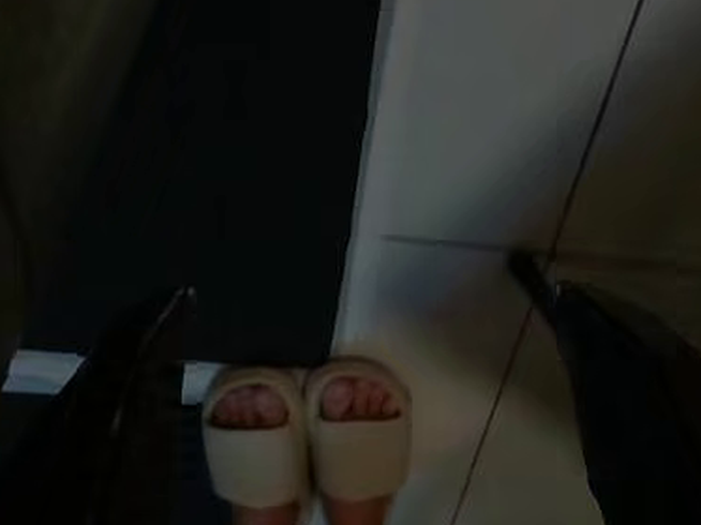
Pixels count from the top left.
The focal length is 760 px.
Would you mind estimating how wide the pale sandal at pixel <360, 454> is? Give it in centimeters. roughly 9.2 cm
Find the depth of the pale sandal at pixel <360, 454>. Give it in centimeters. Its depth is about 69.6 cm.
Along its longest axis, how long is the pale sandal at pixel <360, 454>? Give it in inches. It comes to about 5.2 in.
